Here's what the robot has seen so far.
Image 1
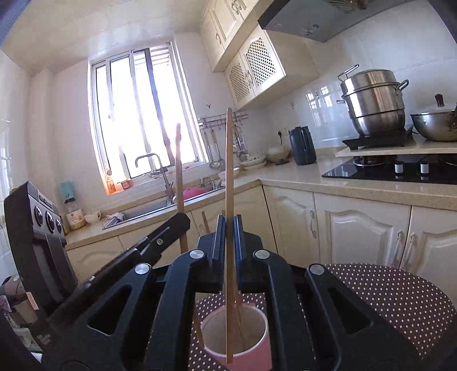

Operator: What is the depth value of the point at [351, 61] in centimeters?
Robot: 66.9 cm
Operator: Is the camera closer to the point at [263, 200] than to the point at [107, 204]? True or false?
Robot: True
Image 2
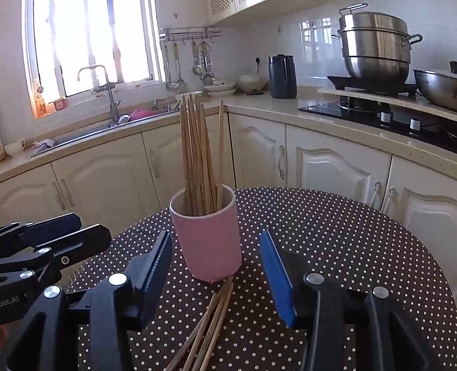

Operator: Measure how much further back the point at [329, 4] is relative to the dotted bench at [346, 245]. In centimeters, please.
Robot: 55.5 cm
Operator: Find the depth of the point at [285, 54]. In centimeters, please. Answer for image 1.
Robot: 83.5 cm
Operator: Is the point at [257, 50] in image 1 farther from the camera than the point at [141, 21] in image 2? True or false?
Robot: False
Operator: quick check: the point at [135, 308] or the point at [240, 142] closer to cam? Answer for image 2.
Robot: The point at [135, 308]
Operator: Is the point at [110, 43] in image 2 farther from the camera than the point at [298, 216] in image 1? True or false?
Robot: True
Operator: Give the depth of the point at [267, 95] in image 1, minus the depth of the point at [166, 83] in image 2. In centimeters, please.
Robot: -19.8 cm
